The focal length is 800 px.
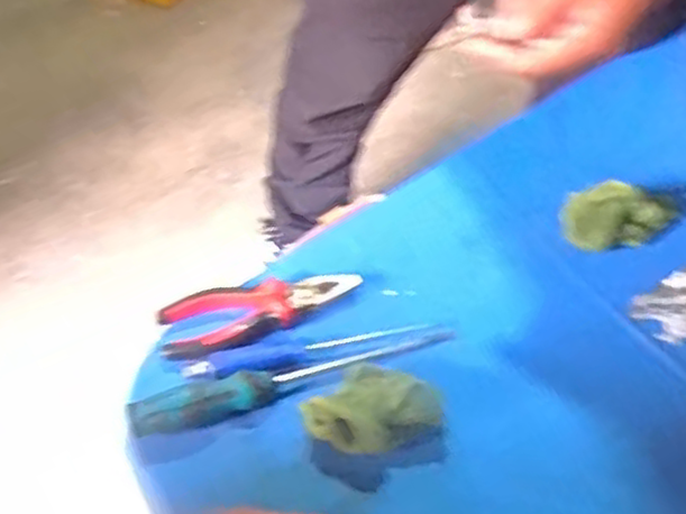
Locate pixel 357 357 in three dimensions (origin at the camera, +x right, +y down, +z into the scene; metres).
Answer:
(0.011, 0.075, 0.597)

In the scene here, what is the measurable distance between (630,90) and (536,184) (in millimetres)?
175

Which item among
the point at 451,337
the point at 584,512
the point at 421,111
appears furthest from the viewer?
the point at 421,111

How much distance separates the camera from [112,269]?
156.3 cm

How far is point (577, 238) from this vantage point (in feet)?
2.153

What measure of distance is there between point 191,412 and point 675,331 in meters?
0.368

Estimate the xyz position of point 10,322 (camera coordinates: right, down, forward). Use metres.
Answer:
(-0.636, 0.126, 1.527)

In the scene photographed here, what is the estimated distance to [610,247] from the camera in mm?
657

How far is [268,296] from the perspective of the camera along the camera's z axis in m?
0.629

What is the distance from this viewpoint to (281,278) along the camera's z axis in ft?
2.135

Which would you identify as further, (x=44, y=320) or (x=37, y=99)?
(x=37, y=99)

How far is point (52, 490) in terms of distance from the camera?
156.2cm

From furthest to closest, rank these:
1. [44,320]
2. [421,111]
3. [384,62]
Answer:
[421,111] → [44,320] → [384,62]

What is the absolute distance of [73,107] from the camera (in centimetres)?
178.5

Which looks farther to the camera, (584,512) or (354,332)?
(354,332)

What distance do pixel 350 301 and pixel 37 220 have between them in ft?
3.721

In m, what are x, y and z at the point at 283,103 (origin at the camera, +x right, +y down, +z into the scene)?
(-0.080, -0.206, 1.072)

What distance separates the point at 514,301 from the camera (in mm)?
637

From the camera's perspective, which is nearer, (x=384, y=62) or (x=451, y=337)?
(x=451, y=337)

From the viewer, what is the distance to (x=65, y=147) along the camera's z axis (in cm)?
172.8

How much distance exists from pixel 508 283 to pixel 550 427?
127 mm

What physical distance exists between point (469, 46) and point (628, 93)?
1.014 ft

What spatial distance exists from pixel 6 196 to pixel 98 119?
27.0cm
